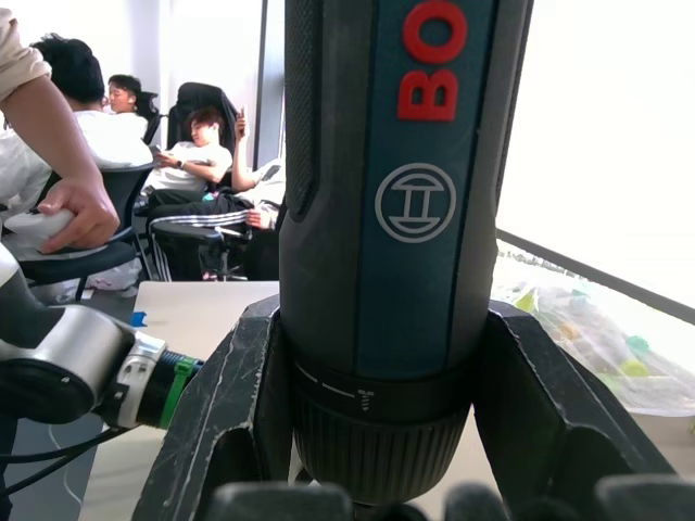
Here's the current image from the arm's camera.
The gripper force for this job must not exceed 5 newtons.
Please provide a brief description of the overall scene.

A dark power tool with red lettering is held upright between the black jaws of a gripper above a pale table. Part of another robotic arm and a person's hand appear on the left, with several people seated in chairs behind them. A clear plastic bag containing colourful items lies on the right.

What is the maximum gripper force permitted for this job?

The maximum permitted gripper force is 5 newtons.

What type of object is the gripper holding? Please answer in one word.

Tool

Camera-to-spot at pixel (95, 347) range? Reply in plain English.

It's 11.7 inches away.

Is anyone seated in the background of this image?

Yes, several people are seated in the background.

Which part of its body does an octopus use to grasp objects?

Its suckered arms

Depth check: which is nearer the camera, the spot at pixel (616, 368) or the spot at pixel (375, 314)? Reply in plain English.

The spot at pixel (375, 314) sits closer.

